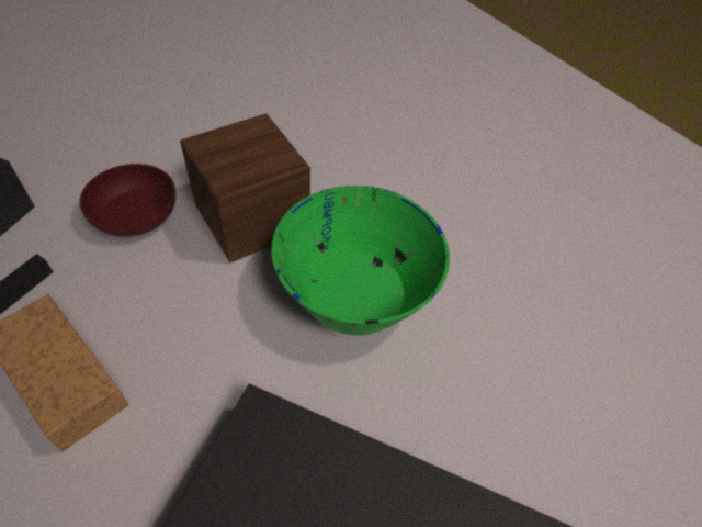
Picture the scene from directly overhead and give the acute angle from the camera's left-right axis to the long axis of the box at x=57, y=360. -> Roughly 46 degrees
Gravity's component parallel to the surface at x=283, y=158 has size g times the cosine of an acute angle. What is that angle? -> Roughly 90 degrees
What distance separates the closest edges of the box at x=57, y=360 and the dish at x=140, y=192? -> Roughly 6 cm
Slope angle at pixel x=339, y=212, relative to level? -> Roughly 67 degrees
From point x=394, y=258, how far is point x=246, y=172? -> Roughly 11 cm
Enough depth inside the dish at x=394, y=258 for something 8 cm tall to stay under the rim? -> Nope
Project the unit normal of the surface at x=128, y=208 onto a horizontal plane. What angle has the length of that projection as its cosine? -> Roughly 90 degrees
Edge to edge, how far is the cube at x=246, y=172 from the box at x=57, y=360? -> Roughly 10 cm
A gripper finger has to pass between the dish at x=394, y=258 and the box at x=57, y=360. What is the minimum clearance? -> Roughly 10 cm
